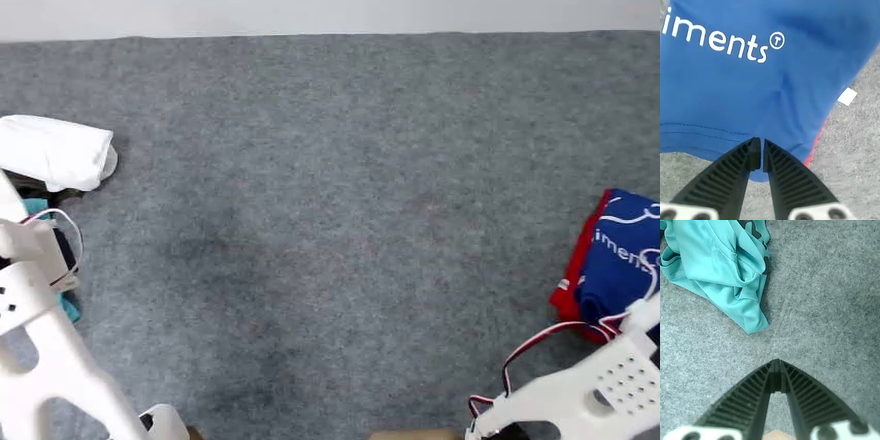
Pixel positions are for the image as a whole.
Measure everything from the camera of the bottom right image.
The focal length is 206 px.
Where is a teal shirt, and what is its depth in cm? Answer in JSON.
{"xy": [722, 271], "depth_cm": 21.8}
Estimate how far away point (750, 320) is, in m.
0.23
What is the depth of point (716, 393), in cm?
26.7
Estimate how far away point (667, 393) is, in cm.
26.9
